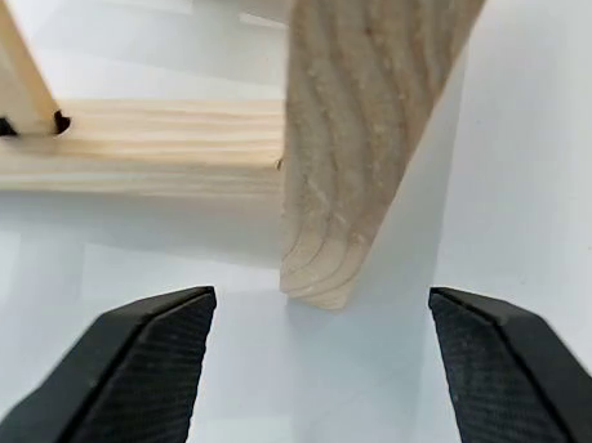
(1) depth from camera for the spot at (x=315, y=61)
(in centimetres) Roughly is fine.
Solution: About 7 centimetres.
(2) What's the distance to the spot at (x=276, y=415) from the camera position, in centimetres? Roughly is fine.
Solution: Maybe 12 centimetres.
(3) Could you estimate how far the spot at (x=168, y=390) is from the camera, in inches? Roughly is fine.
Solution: Roughly 3 inches from the viewpoint.
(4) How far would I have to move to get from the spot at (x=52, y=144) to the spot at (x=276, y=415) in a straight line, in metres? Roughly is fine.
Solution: About 0.11 metres.
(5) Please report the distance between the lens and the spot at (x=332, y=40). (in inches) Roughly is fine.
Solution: Close to 3 inches.
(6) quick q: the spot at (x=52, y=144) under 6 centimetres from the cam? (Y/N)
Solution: N
